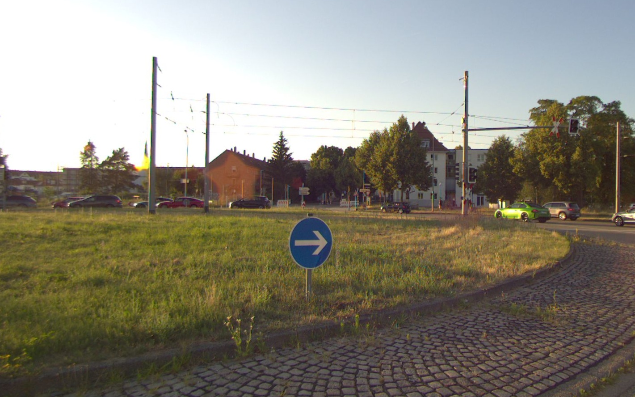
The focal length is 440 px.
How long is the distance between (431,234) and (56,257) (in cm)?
926

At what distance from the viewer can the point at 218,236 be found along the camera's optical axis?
34.4ft

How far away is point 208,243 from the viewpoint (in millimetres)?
9086

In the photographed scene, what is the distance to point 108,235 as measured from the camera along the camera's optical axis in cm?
1039

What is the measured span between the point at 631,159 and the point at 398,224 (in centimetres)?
5165

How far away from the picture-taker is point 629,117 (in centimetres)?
5515

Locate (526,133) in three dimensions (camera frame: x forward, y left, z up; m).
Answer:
(50.11, -24.87, 7.39)

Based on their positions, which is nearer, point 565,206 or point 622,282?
point 622,282

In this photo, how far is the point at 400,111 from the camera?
58511mm

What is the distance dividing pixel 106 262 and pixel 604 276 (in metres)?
8.05

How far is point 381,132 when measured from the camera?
5796cm

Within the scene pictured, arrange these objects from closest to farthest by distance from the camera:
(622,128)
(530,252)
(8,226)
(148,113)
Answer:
(530,252) < (8,226) < (148,113) < (622,128)

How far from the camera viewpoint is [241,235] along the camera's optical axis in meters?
10.7

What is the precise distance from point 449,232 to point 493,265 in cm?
672

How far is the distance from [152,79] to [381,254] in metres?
21.2

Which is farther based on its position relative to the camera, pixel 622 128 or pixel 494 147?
pixel 494 147

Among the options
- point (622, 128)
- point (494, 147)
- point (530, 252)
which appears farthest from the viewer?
point (494, 147)

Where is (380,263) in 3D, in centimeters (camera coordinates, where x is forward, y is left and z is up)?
(741, -109, -106)

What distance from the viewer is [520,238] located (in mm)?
11987

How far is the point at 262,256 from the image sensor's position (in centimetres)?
750

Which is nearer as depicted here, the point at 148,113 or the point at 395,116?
the point at 148,113

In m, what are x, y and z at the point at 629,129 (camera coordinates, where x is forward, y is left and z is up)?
(45.16, -34.31, 7.23)

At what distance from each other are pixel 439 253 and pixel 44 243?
7815 millimetres
